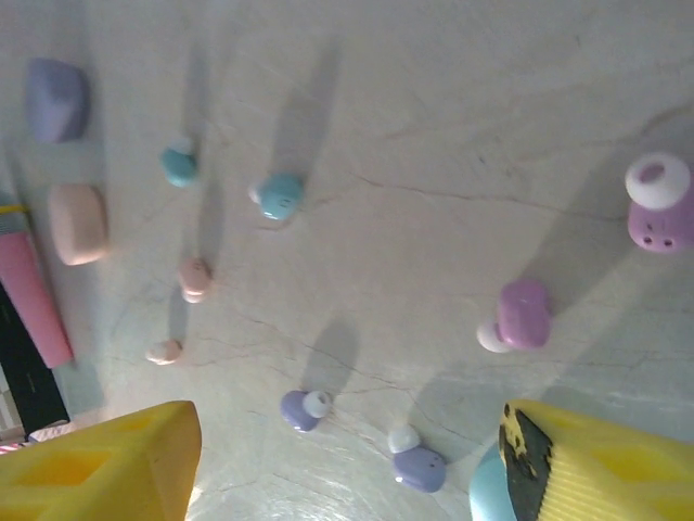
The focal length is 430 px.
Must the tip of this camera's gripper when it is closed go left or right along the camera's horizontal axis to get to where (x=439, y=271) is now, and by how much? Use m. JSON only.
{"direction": "right", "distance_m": 0.034}

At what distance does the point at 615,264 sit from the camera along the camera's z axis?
118mm

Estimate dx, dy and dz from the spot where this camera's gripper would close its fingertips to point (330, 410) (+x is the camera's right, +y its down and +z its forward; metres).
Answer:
(-0.007, 0.036, 0.112)

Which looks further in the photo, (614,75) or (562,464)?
(614,75)

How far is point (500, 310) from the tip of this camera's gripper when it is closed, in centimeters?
6.4

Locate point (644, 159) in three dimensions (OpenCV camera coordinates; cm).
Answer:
(7.0, -2.4, 9.7)

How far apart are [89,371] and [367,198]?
36.9 cm

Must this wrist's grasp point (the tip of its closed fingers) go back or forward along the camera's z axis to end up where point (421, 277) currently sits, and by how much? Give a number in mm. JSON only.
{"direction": "forward", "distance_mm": 65}

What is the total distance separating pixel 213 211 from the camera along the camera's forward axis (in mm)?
228

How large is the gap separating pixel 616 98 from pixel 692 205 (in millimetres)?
34

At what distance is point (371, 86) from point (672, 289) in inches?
4.44

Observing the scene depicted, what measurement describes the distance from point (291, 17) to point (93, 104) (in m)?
0.19

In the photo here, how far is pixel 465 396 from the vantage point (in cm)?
15.7

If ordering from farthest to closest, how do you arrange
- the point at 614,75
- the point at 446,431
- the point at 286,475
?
1. the point at 286,475
2. the point at 446,431
3. the point at 614,75

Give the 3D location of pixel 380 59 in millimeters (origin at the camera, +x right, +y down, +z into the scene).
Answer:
(13, -71, 149)

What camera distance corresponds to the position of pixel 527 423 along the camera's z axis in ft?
0.26

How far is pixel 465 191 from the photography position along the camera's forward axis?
0.14 metres

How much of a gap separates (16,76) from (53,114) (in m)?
0.13

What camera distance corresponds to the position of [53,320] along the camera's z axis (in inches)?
16.23

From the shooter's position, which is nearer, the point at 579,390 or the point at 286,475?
the point at 579,390

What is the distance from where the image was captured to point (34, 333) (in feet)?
1.33

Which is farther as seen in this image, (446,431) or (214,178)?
(214,178)

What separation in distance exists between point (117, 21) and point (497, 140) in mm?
236

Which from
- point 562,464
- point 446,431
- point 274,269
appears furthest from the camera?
point 274,269

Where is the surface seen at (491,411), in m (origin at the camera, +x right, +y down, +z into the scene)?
(0.054, 0.054, 0.152)

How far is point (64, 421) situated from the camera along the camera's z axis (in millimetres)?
477

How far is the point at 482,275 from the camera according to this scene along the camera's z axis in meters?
0.14
